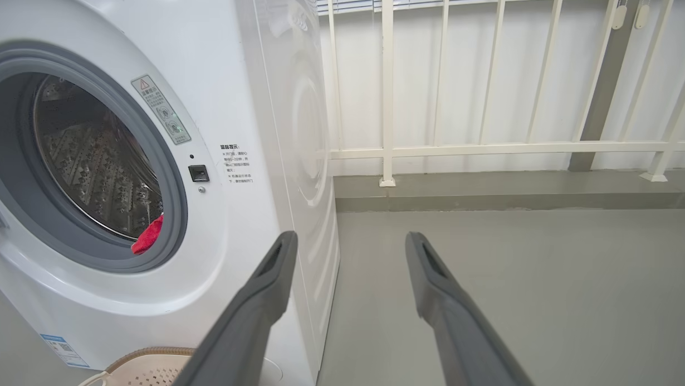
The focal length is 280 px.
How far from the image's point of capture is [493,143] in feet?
3.720

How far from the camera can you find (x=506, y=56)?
1002mm

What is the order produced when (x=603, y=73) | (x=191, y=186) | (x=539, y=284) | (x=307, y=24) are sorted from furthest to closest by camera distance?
(x=603, y=73) → (x=539, y=284) → (x=307, y=24) → (x=191, y=186)

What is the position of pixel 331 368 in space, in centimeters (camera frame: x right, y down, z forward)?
(-2.2, 35.7, 55.1)

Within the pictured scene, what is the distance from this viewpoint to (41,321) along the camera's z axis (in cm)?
50.0

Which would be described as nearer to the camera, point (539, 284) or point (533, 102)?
point (539, 284)

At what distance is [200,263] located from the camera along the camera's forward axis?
41.0 cm

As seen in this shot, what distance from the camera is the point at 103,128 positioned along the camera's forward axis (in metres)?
0.609

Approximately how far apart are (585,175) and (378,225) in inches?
35.30

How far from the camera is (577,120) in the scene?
1.086 metres

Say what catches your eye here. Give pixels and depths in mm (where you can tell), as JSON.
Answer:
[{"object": "grey ring", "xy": [148, 237]}, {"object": "white railing", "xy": [488, 148], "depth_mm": 1072}]

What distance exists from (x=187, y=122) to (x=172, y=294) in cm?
29.9

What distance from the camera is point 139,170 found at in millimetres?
671

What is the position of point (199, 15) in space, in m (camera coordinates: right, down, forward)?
(-0.135, -0.168, 0.253)

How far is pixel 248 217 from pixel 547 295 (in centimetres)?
73.8

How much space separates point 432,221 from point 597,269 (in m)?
0.478

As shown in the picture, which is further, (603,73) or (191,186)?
(603,73)

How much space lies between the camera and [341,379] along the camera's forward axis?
0.530 meters
